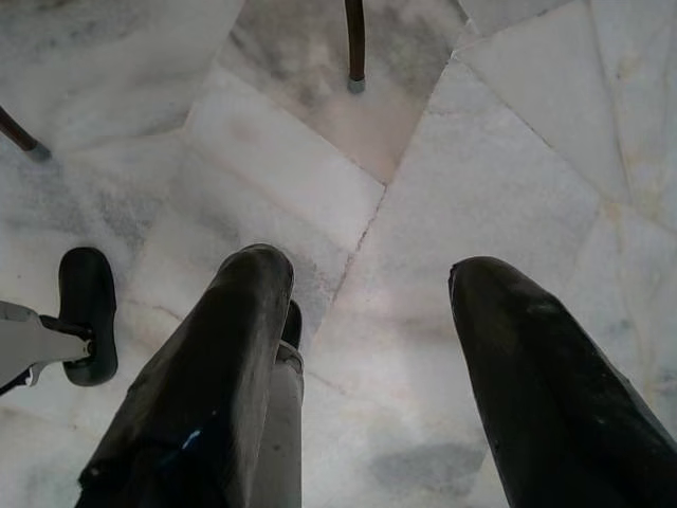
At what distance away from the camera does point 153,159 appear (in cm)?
63.9

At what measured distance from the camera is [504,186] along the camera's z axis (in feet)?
2.24

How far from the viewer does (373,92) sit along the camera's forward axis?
2.174ft

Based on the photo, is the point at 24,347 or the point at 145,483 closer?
the point at 145,483

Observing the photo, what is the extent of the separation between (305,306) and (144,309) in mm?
241

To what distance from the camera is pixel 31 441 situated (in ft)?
2.06

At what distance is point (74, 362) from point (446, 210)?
1.916ft

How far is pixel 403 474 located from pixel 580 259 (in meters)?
0.45

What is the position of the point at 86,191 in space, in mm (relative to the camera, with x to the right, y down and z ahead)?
(-369, -87, 632)

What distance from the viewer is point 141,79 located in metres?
0.64

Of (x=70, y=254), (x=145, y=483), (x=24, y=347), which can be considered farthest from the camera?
(x=70, y=254)

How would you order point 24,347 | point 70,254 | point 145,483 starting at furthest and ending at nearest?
point 70,254, point 24,347, point 145,483

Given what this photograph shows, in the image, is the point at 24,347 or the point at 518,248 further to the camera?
the point at 518,248

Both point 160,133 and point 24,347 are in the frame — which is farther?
point 160,133

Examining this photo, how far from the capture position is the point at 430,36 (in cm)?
66.8

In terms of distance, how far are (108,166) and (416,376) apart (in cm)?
56.7

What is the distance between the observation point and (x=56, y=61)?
0.63 metres

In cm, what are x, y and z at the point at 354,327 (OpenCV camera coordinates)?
(3.1, 12.1, 66.4)

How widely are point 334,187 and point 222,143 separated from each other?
7.19 inches

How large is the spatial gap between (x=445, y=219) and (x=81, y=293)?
547 mm

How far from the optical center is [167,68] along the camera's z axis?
640 millimetres

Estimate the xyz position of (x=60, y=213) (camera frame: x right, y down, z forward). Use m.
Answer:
(-0.405, -0.054, 0.629)

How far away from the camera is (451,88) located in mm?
672
